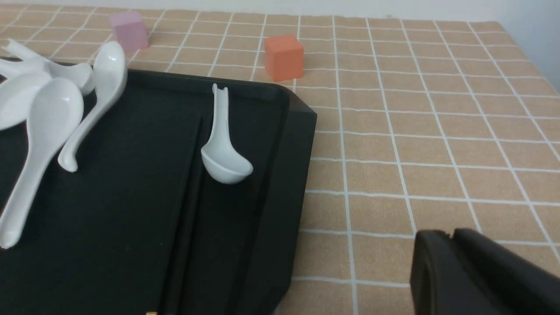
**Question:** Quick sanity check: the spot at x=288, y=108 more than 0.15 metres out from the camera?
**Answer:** Yes.

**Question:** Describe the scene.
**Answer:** A black divided tray sits on a light brown wooden surface, with several white utensils in its left section and a single white spoon in its right section. Behind the tray are a reddish-orange block and a pinkish-purple block. Part of a dark gripper shows at the lower right.

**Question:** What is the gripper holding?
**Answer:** Nothing that can be seen.

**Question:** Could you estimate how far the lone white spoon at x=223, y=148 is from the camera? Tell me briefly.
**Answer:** 0.330 metres from the camera.

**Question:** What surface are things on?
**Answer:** Things are on a light brown wooden surface marked with a grid of lines.

